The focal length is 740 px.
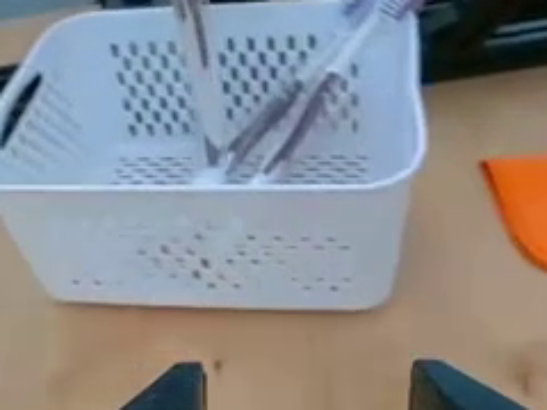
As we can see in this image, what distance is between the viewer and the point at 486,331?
1.077 feet

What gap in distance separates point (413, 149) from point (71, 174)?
19.5 centimetres

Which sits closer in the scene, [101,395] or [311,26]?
[101,395]

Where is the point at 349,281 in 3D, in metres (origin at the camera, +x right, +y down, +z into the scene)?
(0.033, 0.033, 0.321)

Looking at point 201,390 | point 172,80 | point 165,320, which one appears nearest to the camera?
point 201,390

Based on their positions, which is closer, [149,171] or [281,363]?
[281,363]

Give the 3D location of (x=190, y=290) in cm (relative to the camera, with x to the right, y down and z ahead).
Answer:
(-3.9, 4.0, 33.7)

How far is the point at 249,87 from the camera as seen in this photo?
41.2 centimetres

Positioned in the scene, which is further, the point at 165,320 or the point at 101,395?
the point at 165,320

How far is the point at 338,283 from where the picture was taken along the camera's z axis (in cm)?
32.3

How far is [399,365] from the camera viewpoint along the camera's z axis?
319 millimetres

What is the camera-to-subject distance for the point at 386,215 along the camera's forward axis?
291 mm

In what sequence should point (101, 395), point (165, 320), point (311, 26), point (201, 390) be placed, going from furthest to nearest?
point (311, 26) > point (165, 320) > point (101, 395) > point (201, 390)

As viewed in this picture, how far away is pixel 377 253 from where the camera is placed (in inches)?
12.17

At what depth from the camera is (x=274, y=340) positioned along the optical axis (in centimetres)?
33.3

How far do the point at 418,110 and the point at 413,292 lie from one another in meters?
0.090

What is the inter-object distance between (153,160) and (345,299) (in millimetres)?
161

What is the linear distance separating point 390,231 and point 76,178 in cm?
19.1

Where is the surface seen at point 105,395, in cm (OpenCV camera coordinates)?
(-7.5, 8.4, 31.9)

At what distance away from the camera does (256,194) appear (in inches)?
11.24

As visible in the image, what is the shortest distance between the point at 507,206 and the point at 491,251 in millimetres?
30

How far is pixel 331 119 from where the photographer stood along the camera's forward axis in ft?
1.325

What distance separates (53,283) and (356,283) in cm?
14.3
